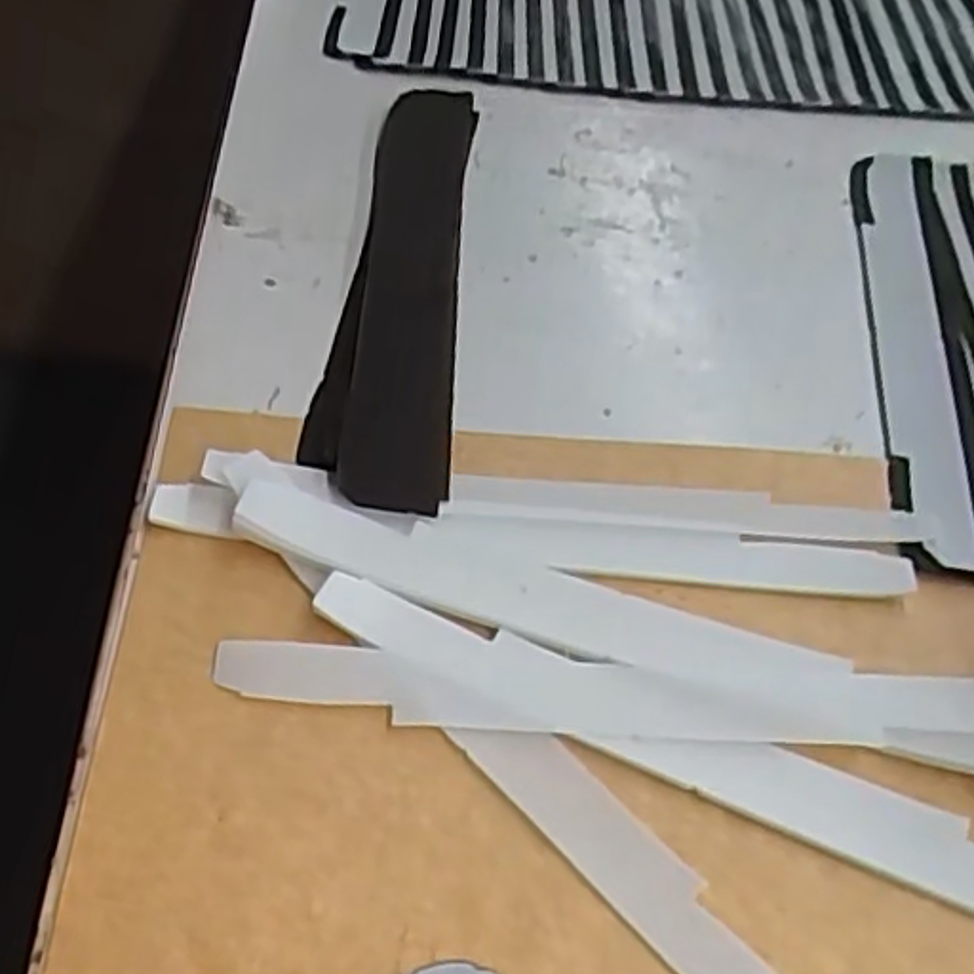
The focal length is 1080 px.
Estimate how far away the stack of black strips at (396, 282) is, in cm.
47.1
